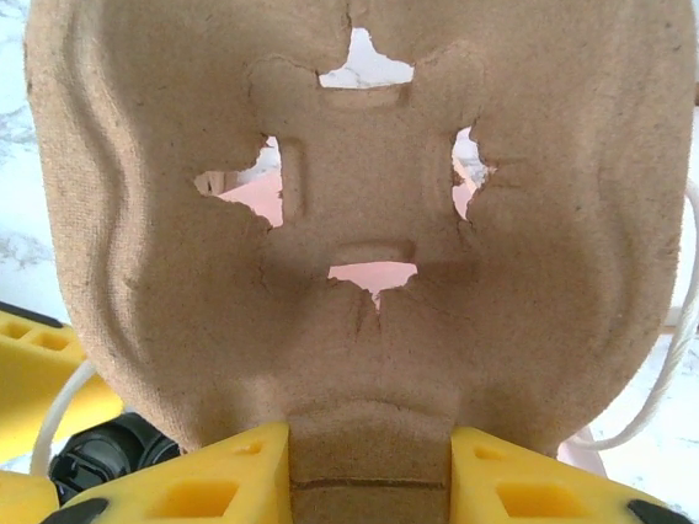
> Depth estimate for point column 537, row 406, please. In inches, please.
3.4 in
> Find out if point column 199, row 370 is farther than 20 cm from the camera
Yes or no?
no
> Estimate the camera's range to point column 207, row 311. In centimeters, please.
9.3 cm
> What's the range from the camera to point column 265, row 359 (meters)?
0.092 m
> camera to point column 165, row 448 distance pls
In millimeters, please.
337 mm
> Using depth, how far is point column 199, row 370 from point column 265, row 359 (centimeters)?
1.2 cm
